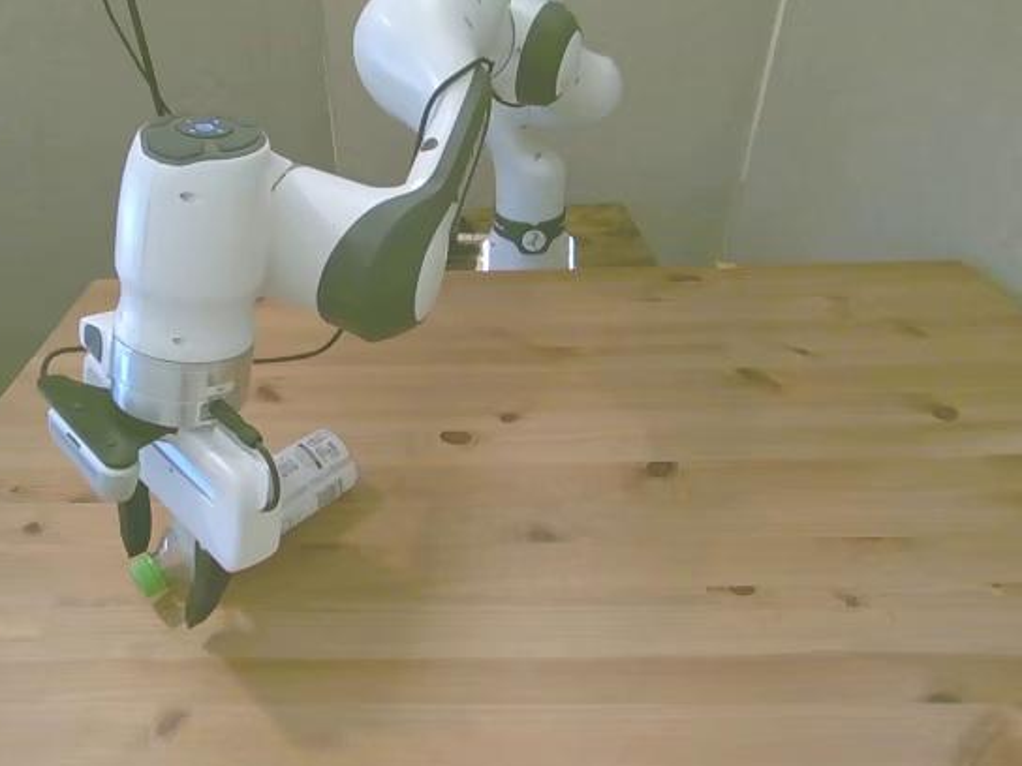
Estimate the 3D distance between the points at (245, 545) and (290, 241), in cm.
19.1
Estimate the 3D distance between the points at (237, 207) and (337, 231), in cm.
7.4
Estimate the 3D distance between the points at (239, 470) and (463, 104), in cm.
30.9
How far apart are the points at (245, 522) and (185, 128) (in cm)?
23.3
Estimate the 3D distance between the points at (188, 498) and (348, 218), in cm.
20.5
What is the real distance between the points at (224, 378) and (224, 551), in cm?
10.5
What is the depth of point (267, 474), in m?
0.430
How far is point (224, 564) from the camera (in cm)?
45.2
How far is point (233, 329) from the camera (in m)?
0.445
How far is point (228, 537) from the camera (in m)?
0.442
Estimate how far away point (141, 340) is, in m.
0.429
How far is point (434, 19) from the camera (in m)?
0.581
